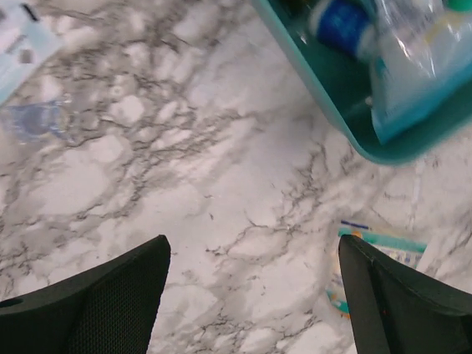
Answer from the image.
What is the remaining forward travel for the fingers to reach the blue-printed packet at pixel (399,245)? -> 71 mm
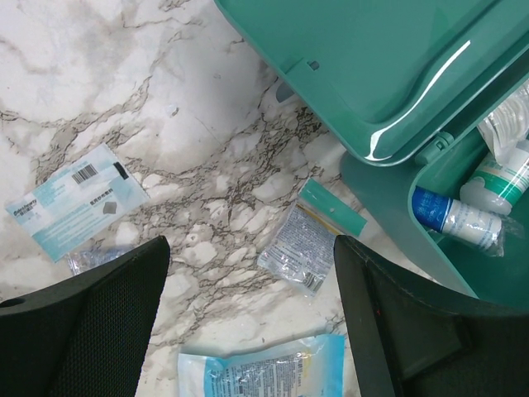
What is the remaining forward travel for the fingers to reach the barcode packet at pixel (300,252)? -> 78 mm
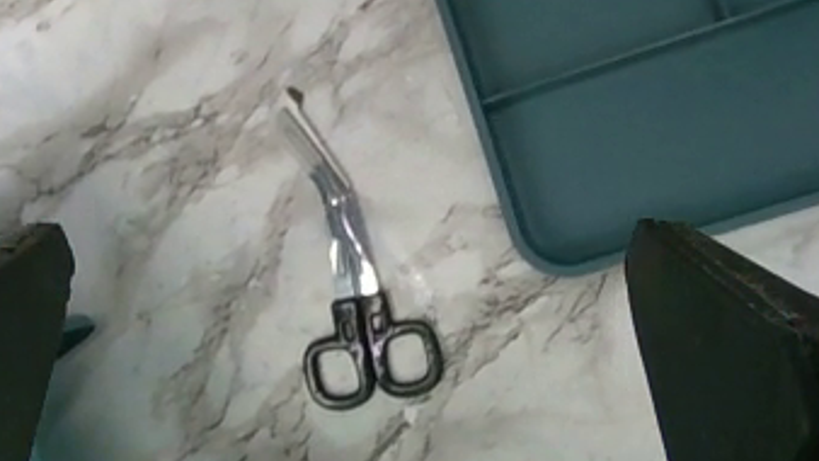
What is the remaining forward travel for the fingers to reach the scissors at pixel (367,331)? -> 118 mm
